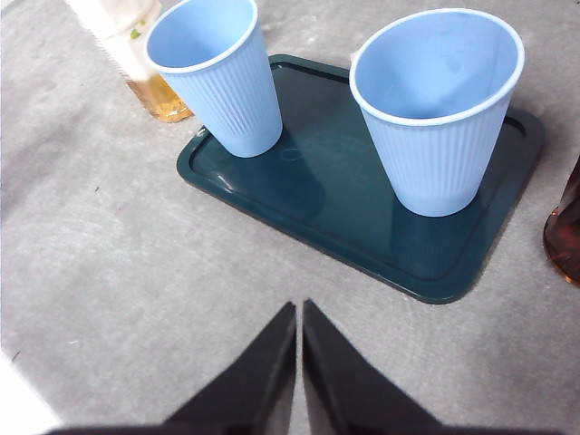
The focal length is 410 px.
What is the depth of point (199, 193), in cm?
35.9
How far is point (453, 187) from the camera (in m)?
0.24
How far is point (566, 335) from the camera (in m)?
0.23
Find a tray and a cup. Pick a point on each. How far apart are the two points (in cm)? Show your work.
Tray: pixel (319, 186), depth ≈ 32.3 cm
Cup: pixel (436, 76), depth ≈ 25.5 cm
Offset across the image ≈ 9.3 cm
Depth offset = 32.3 − 25.5 = 6.8 cm
Total distance = √(offset across the image² + depth offset²) = √(9.3² + 6.8²) = 11.5 cm
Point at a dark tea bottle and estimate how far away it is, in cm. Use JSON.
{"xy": [563, 224], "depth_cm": 22.4}
